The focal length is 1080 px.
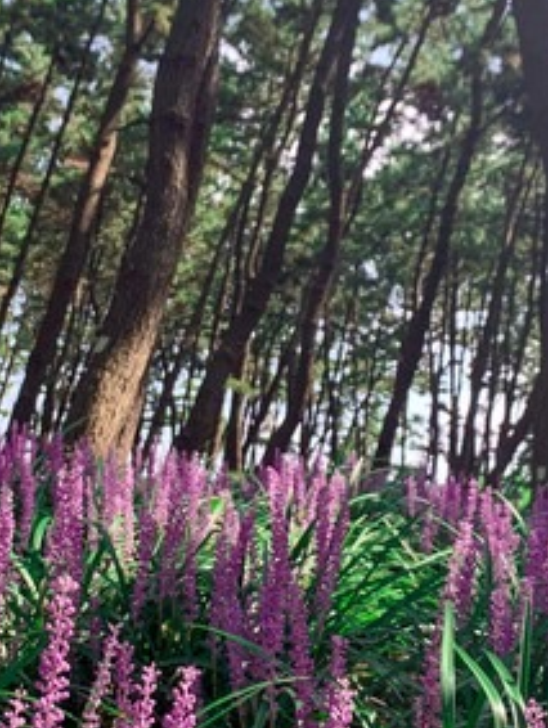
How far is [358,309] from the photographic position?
3702cm

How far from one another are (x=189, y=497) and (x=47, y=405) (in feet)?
78.7

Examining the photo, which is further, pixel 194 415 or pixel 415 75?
pixel 415 75

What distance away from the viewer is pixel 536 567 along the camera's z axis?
3.42 m

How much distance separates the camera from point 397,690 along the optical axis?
3.13 metres

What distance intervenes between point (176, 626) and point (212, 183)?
88.3ft

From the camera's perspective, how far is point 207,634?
3407mm

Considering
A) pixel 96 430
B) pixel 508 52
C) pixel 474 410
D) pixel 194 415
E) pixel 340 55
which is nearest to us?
pixel 96 430

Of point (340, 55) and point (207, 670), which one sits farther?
point (340, 55)

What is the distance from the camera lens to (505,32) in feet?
70.4

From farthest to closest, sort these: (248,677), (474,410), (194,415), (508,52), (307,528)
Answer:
(474,410)
(508,52)
(194,415)
(307,528)
(248,677)

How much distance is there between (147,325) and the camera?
6.66 m

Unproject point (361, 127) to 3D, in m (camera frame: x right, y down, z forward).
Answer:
(2.05, -5.58, 25.38)

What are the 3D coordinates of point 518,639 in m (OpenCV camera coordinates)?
(0.64, 0.72, 2.87)

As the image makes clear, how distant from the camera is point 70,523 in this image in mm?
2899

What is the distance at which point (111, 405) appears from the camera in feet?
21.8

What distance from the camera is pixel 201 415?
32.8 ft

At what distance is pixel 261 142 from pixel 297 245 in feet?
20.8

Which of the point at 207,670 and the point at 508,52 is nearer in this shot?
the point at 207,670

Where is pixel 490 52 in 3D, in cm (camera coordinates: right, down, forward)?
(426, -615, 2133)

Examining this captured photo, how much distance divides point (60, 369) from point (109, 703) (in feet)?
98.8

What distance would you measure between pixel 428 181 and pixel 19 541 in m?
24.4

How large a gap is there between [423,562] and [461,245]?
85.1 feet
